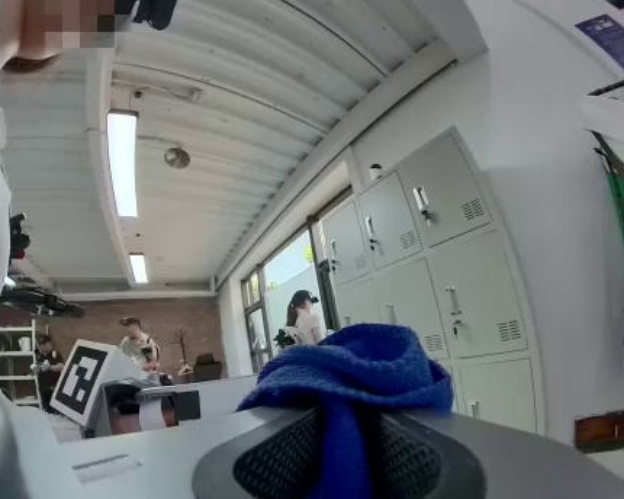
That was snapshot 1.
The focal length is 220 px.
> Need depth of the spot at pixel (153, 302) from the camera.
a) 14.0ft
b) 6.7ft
a
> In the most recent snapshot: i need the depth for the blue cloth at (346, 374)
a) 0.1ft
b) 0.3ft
b
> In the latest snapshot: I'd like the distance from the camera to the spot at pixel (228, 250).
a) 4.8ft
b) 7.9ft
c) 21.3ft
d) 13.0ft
d
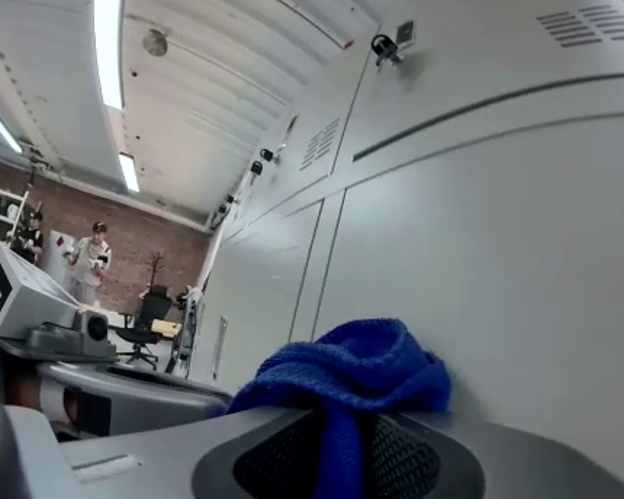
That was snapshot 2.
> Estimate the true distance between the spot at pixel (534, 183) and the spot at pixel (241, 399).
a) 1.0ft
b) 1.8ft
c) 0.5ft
c
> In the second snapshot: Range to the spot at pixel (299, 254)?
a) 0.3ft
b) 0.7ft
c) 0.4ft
b
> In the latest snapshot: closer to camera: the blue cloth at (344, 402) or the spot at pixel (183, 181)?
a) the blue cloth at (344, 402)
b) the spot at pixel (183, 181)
a
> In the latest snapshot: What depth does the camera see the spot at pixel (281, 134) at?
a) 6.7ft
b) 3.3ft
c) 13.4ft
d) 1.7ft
d
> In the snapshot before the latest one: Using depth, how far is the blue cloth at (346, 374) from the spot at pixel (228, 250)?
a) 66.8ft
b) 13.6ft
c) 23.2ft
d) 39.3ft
b
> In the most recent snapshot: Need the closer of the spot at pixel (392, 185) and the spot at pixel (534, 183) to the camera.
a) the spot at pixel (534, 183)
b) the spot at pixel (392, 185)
a
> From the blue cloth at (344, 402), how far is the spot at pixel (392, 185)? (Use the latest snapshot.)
0.4ft.
